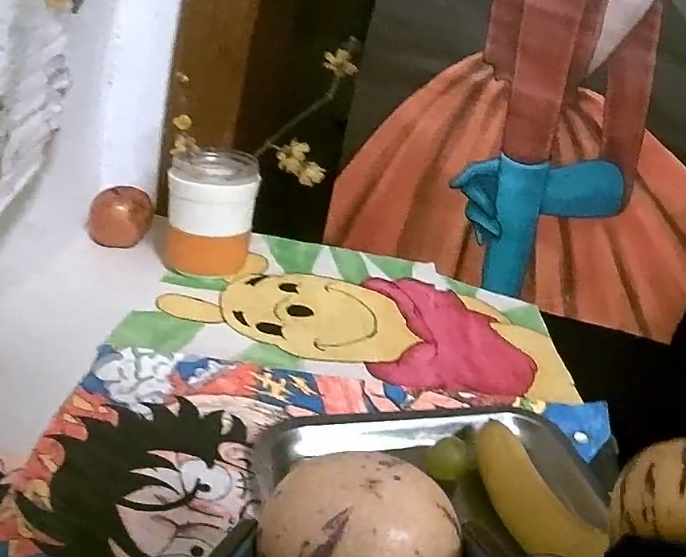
Relative to the camera, the tan streaked fruit near (360, 547) sits at a depth of 11.0 cm.
Comparing pixel (306, 546) with the grape near (448, 456), the object at greater depth is the grape near (448, 456).
Weighing the steel tray near (559, 443) against the banana near (521, 500) for camera distance, the nearer is the banana.
The estimated depth of pixel (181, 64) from the camera is 56.4 cm.
